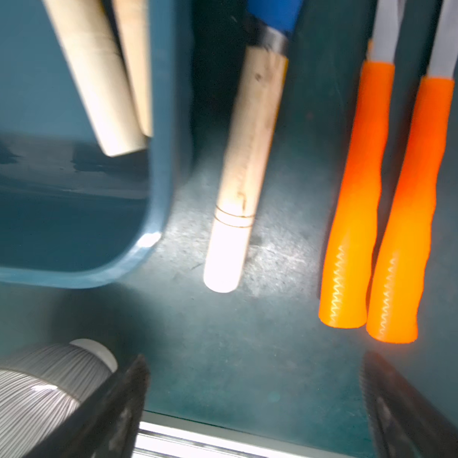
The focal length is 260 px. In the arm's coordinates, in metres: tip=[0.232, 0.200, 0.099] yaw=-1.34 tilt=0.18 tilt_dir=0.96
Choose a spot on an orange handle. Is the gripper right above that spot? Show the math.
Orange handle: pixel (396, 293)
Going straight down, the gripper lands at: (263, 260)
Gap right in the image ≈ 0.079 m
Gap up in the image ≈ -0.004 m
Image right, in the arm's axes = (cos(yaw), sin(yaw)) = (cos(-1.34), sin(-1.34)) = (0.229, -0.973)
Image up, in the arm's axes = (-sin(yaw), cos(yaw)) = (0.973, 0.229)
Move = gap right · image right + gap up · image up = 0.079 · (0.229, -0.973) + (-0.004) · (0.973, 0.229) = (0.014, -0.078) m
New position = tip + move = (0.232, 0.200) + (0.014, -0.078) = (0.246, 0.122) m
Length of the move = √(0.014² + (-0.078)²) = 0.079 m
Lined up (within 0.02 m)? 0.079 ≥ 0.02, so no
